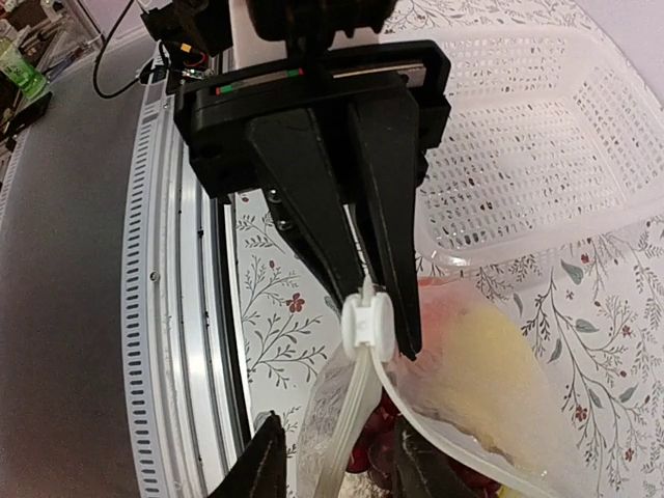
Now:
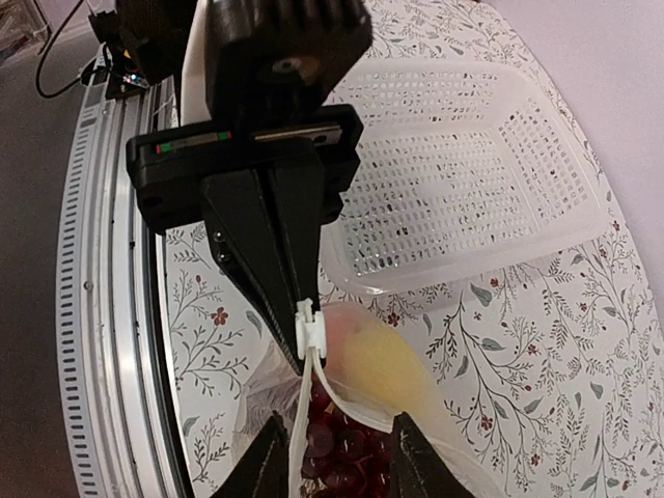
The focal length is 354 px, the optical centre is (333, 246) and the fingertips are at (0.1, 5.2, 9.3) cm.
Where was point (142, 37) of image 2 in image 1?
[200, 5]
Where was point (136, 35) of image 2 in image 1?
[192, 5]
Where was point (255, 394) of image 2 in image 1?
[324, 387]
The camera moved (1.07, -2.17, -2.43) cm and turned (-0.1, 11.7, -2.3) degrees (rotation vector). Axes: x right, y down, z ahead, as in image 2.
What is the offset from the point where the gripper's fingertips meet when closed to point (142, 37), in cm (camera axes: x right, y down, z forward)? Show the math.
In image 1: (200, 5)
Lens distortion: too large to triangulate
Depth by eye ≈ 16.9 cm
Right of the camera ≈ -11.7 cm
Down from the camera ≈ -12.8 cm
Offset = (right, down, depth) − fingertips = (-11.7, -12.8, 16.9) − (0.1, 5.2, 9.3) = (-11.8, -18.0, 7.6) cm
Would closing now pinch that exact spot? no
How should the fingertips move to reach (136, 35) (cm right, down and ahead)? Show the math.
In image 1: (192, 5)
Lens distortion: too large to triangulate
Depth by eye ≈ 16.9 cm
Right of the camera ≈ -12.3 cm
Down from the camera ≈ -13.1 cm
Offset = (right, down, depth) − fingertips = (-12.3, -13.1, 16.9) − (0.1, 5.2, 9.3) = (-12.4, -18.3, 7.6) cm
Would closing now pinch that exact spot? no
